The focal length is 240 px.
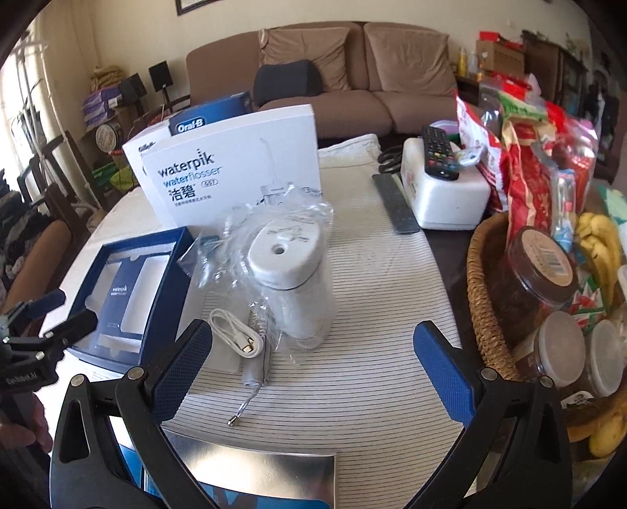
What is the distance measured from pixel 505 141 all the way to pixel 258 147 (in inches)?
13.01

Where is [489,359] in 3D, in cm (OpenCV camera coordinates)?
(15.7, 9.1, 15.7)

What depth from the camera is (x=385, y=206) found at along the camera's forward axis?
419 millimetres

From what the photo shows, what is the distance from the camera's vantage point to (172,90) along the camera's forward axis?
1.447 m

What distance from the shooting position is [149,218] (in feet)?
1.618

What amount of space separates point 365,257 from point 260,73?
1.461 metres

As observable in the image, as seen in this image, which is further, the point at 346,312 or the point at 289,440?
the point at 346,312

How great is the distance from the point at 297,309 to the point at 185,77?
2.155m

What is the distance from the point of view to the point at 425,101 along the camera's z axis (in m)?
1.018

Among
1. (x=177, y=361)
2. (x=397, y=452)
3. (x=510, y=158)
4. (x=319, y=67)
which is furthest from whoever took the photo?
(x=319, y=67)

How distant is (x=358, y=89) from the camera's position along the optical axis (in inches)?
49.33

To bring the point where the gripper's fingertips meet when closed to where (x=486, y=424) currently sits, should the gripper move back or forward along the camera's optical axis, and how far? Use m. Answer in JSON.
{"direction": "back", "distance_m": 0.089}

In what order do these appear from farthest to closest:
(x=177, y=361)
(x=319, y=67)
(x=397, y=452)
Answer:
(x=319, y=67) → (x=397, y=452) → (x=177, y=361)

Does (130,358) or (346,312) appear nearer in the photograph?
(130,358)

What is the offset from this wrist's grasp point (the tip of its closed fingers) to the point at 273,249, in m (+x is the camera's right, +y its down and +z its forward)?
(-0.028, -0.041, 0.042)

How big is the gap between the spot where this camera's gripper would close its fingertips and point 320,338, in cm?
12.6

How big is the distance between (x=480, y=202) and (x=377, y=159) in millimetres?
295

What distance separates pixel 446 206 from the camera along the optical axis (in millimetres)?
327

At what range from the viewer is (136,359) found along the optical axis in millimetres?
187

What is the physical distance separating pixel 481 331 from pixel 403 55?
1.614m

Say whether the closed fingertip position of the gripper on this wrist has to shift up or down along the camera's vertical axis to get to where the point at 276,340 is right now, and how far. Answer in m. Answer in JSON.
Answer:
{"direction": "down", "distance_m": 0.057}

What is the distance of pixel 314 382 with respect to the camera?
9.12 inches

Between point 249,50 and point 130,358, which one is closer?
point 130,358

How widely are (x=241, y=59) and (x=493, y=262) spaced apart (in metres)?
1.737

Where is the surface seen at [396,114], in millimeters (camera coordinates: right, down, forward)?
(395, -651, 938)

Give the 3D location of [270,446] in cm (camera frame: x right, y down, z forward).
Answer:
(-4.1, 19.0, 18.5)

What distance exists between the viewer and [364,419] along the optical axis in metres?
0.197
